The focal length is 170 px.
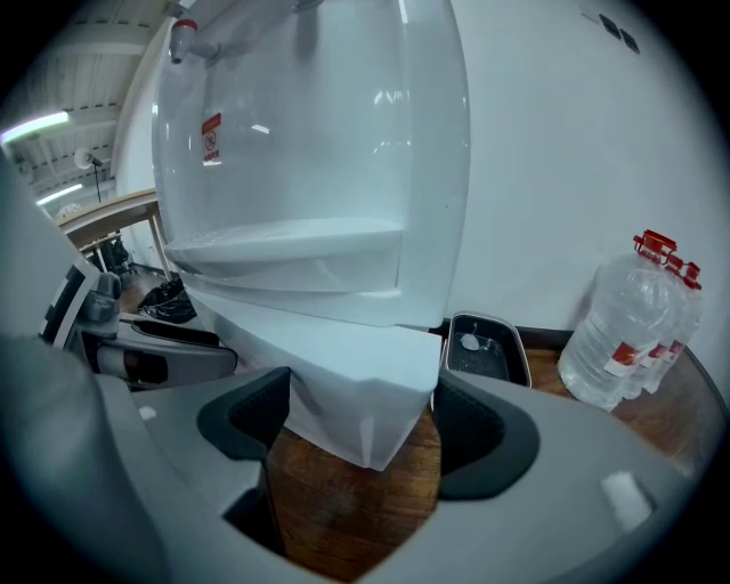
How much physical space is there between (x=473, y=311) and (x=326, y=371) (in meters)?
0.409

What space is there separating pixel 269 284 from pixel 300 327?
0.031 metres

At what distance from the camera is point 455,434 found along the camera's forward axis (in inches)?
2.17

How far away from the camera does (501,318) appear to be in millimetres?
341

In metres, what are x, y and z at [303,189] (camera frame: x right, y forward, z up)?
(-0.038, 0.097, 0.061)

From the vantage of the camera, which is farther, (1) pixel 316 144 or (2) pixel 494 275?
(2) pixel 494 275

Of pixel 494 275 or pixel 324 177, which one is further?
pixel 494 275

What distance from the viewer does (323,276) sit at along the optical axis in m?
0.085

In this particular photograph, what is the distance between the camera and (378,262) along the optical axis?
0.080 meters

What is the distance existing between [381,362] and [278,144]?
0.468ft

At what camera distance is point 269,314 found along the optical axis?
101 millimetres

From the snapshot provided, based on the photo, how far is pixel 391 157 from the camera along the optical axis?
6.7 cm

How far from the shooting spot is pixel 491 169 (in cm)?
28.2

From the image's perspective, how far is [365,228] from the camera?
7.4cm

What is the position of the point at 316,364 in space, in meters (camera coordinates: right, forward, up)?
(-0.021, 0.070, -0.034)

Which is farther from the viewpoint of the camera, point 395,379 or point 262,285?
point 262,285

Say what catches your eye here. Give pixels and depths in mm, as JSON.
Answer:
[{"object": "small dark tray", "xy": [487, 346], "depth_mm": 339}]

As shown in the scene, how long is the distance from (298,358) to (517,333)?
43.6 cm
